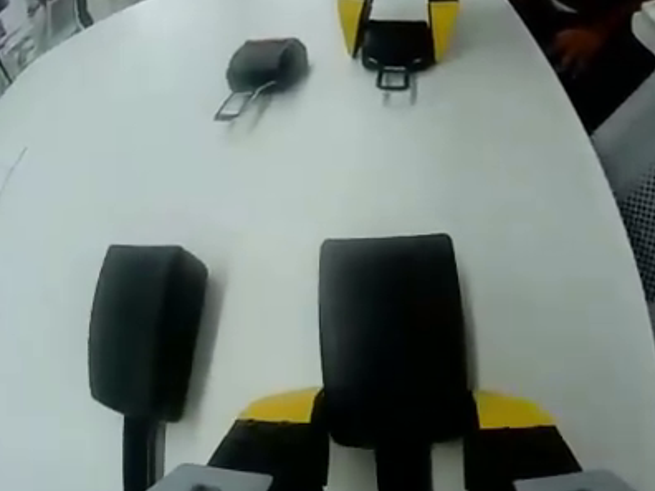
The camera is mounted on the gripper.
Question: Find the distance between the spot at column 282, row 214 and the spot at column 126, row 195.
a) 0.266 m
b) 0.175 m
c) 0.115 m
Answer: c)

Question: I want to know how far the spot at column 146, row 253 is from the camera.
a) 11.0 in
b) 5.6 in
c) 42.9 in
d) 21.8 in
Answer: b)

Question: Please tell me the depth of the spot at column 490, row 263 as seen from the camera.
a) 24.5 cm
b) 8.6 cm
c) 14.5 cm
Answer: c)

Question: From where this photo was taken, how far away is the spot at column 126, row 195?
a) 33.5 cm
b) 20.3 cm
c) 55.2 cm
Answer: b)

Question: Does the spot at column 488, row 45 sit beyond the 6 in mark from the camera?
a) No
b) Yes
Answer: b)

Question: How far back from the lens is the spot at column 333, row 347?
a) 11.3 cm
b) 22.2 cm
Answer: a)

